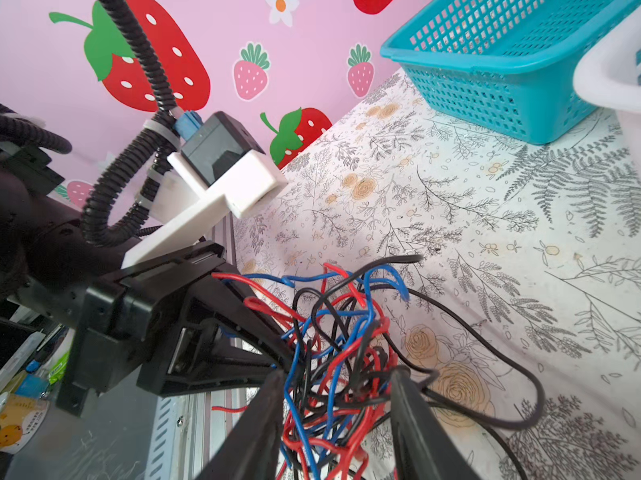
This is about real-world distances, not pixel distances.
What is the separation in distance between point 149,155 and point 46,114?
54.1 centimetres

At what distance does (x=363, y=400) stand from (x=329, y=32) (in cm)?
61.4

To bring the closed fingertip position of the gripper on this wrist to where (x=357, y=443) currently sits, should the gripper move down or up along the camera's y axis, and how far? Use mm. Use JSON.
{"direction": "down", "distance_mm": 48}

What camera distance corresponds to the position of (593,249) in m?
0.183

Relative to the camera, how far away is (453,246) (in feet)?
0.814

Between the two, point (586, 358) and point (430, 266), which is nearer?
point (586, 358)

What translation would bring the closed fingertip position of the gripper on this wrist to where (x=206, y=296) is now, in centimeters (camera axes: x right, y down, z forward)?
(-6.6, -2.0, 5.5)

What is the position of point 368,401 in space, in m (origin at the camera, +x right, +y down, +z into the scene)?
(0.025, 0.076, 0.136)

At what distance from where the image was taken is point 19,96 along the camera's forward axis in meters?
0.470

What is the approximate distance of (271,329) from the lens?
16.8 cm

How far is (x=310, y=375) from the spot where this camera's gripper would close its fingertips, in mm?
64

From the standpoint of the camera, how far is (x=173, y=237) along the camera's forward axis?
14.7 centimetres

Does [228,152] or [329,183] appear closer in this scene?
[228,152]

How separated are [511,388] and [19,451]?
73.9 centimetres

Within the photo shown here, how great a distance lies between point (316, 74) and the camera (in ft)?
1.859

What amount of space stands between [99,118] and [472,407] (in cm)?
67.8

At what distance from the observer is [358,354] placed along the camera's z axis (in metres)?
0.139

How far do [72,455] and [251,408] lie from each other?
0.506 m

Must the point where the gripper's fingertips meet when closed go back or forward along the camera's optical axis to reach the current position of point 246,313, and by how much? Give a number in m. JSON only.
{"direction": "forward", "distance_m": 0.065}

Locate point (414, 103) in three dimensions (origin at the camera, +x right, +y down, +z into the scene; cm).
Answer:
(15.7, -21.3, 43.3)

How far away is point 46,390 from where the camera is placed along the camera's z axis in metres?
0.554

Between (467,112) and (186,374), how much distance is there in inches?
14.21

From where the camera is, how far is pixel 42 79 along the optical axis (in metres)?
0.465

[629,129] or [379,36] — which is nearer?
[629,129]

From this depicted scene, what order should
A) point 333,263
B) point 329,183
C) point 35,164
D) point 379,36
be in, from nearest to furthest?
point 35,164 < point 333,263 < point 329,183 < point 379,36

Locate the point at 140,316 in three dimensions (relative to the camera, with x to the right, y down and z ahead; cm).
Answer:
(-7.8, 3.1, 12.3)

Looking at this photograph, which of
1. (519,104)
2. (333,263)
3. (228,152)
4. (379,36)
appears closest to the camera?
(228,152)
